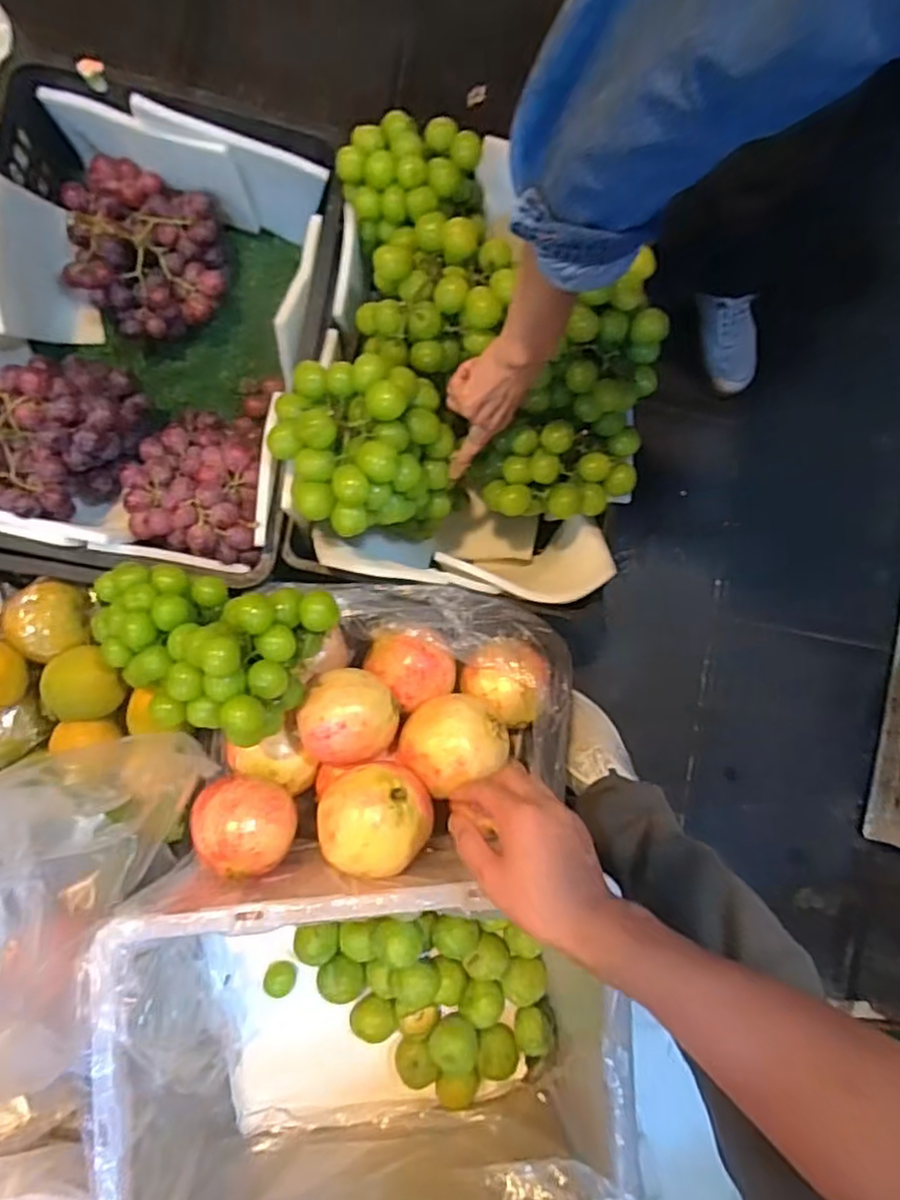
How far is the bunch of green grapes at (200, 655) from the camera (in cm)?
55.6
